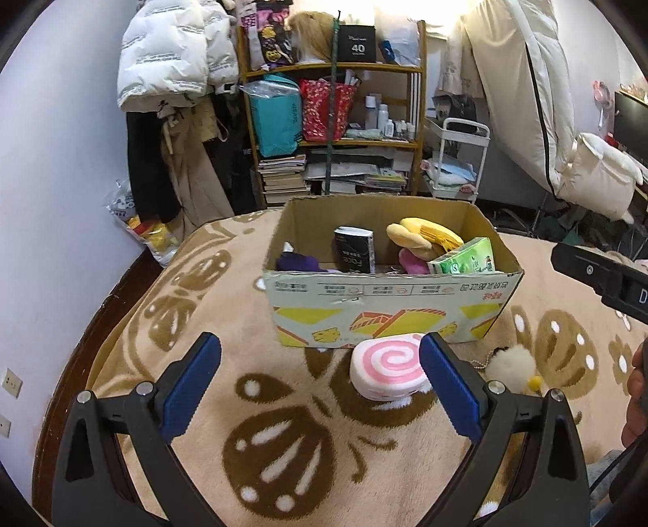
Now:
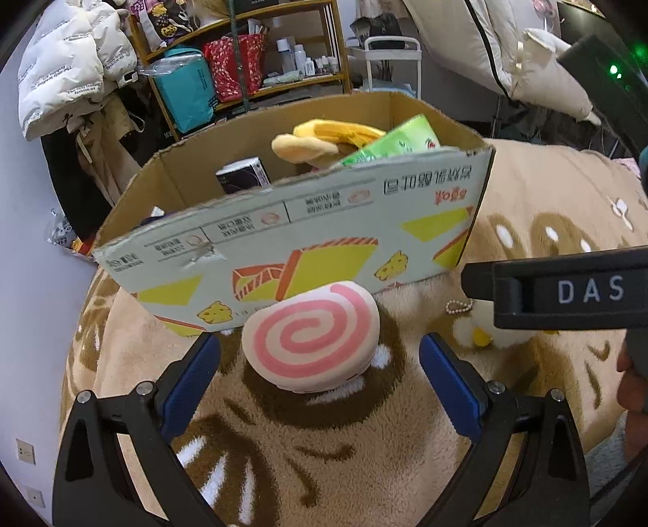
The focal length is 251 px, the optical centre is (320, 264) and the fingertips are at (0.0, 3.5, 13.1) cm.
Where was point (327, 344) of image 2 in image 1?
[407, 367]
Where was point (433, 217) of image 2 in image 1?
[479, 306]
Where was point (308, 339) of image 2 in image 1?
[397, 362]
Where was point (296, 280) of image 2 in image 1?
[392, 327]
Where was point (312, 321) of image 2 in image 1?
[401, 352]
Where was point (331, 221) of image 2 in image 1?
[429, 298]
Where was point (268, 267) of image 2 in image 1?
[382, 315]
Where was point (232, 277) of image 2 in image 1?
[358, 316]
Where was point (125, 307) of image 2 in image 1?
[218, 307]
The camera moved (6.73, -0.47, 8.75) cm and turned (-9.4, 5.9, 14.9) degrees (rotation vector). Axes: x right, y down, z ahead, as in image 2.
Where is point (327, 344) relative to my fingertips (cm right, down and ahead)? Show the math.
Same point in image 1: (407, 367)
Lens distortion: too large to triangulate
Depth ≈ 12.5 cm
Right of the camera = (x - centre x) × depth / focal length = (327 - 320) × 12.5 / 251 = 0.3 cm
Down from the camera = (y - centre y) × depth / focal length = (344 - 264) × 12.5 / 251 = 4.0 cm
Offset = (right, down, depth) - fingertips = (0.3, 4.0, 12.5) - (0.0, 3.5, 13.1) = (0.3, 0.5, -0.6) cm
If I closed now, would that point be between the fingertips? yes
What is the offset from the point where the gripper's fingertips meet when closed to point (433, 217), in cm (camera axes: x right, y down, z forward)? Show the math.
Same point in image 1: (479, 306)
Lens distortion: too large to triangulate
Depth ≈ 13.5 cm
Right of the camera ≈ 6.6 cm
Down from the camera ≈ -2.8 cm
Offset = (right, down, depth) - fingertips = (6.6, -2.8, 13.5) - (0.0, 3.5, 13.1) = (6.6, -6.3, 0.4) cm
If I closed now, would that point be between the fingertips? no
